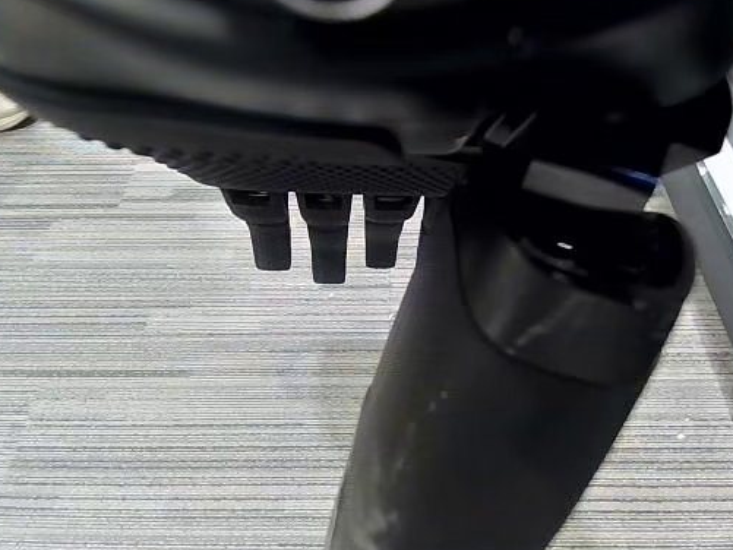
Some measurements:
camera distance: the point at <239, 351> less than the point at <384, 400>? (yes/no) No.
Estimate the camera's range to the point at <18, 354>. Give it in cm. Approx. 58.2 cm.
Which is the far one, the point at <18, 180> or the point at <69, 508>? The point at <18, 180>.
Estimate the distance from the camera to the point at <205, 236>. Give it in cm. Approx. 68.2 cm.
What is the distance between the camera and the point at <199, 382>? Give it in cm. Approx. 56.2 cm.
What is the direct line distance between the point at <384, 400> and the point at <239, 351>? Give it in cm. Approx. 54.6 cm.
